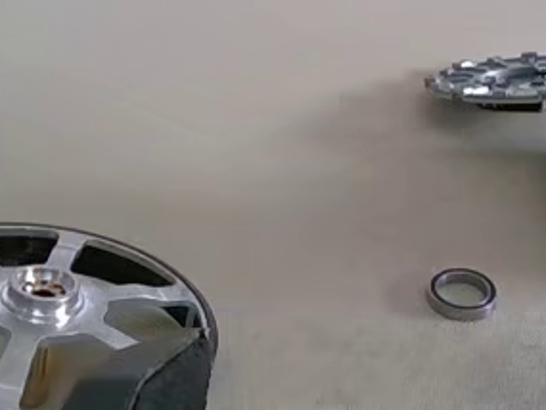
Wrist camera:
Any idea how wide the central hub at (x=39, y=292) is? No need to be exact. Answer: ~0.02 m
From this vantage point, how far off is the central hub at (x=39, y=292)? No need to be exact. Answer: ~0.18 m
